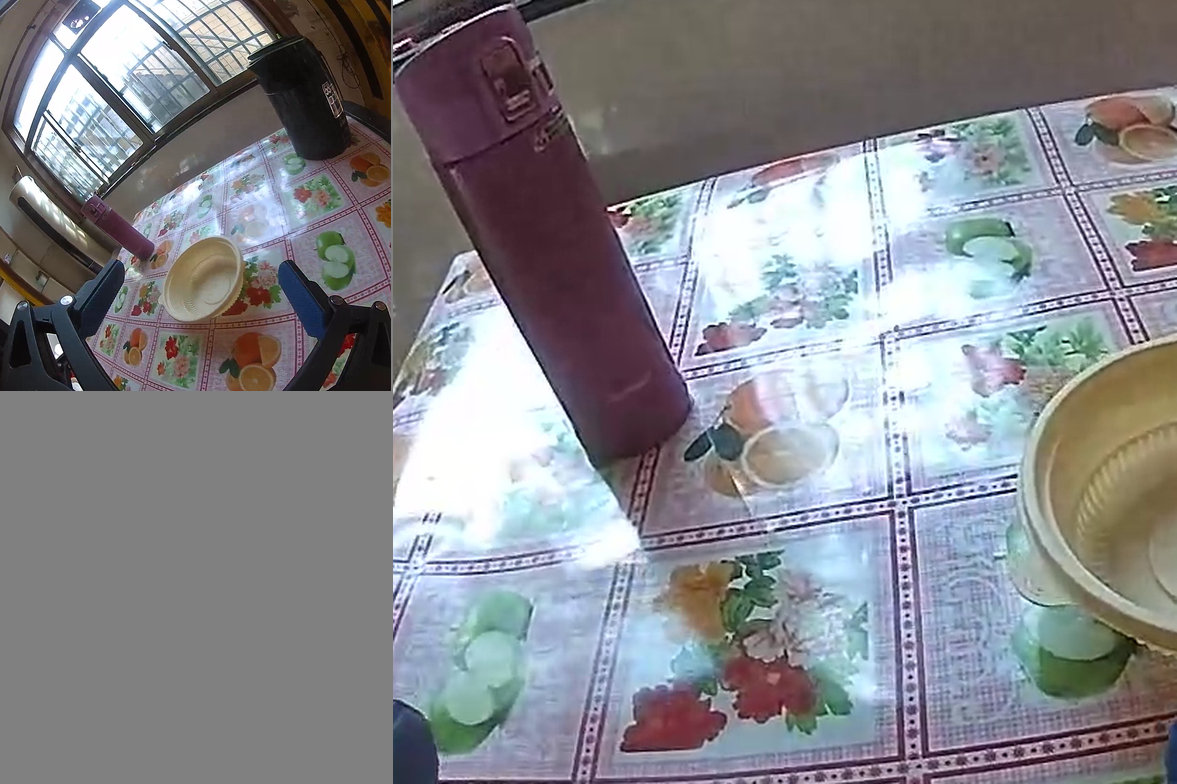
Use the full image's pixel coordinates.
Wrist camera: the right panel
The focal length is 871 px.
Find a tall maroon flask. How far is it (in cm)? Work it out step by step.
Location: (541, 232)
Edge pixels: (487, 272), (610, 210)
Span in pixels = sqrt((610 - 487)^2 + (272 - 210)^2) = 138 px
Real span: about 6.2 cm
Distance = focal length * real span / span in pixels = 871 * 6.2 / 138 = 39.1 cm
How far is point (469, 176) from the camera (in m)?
0.336
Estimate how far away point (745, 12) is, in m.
1.112
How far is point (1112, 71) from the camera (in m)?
1.142
